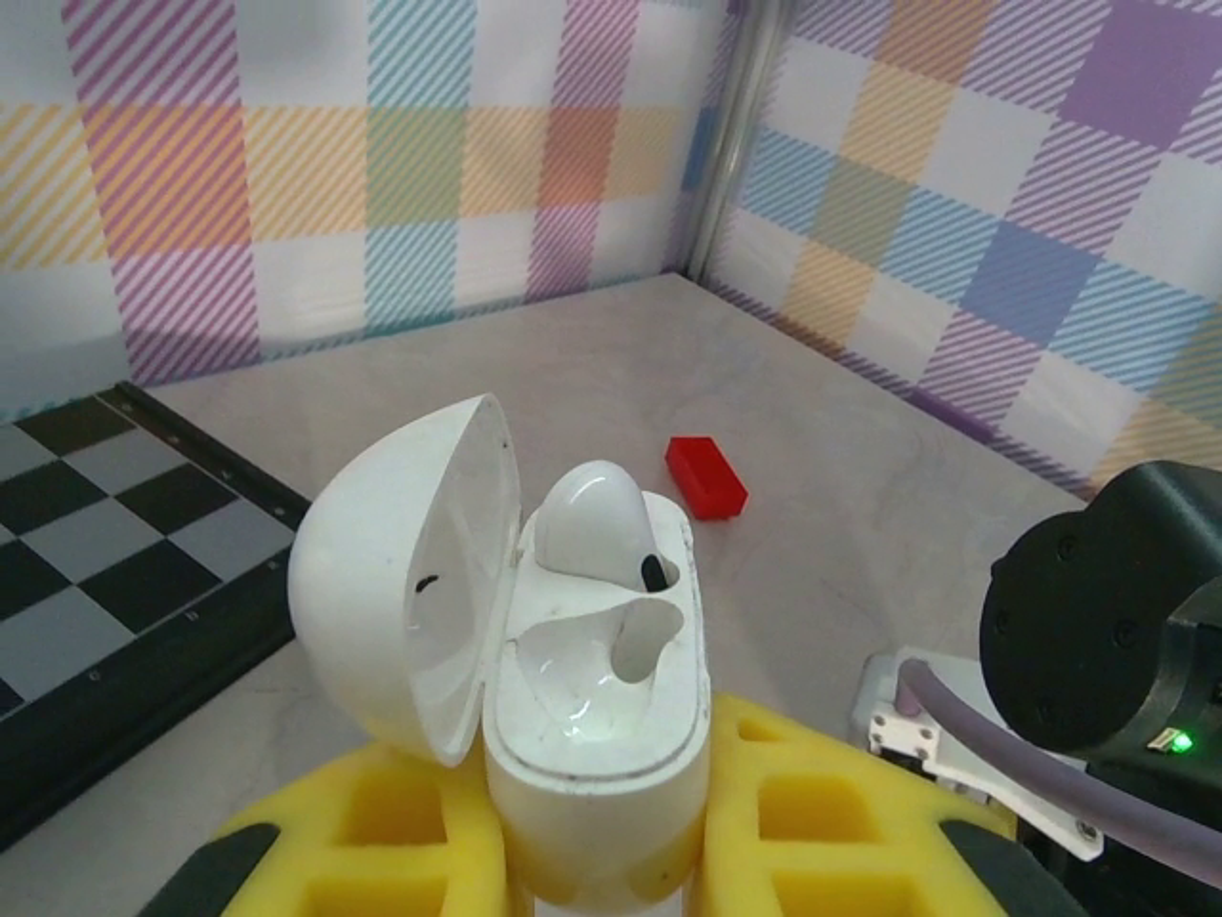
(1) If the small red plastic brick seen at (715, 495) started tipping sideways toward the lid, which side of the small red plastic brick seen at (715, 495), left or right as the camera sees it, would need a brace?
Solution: left
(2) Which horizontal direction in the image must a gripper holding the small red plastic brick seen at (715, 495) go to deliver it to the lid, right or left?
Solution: left
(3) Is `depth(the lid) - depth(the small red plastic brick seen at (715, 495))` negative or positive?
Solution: negative
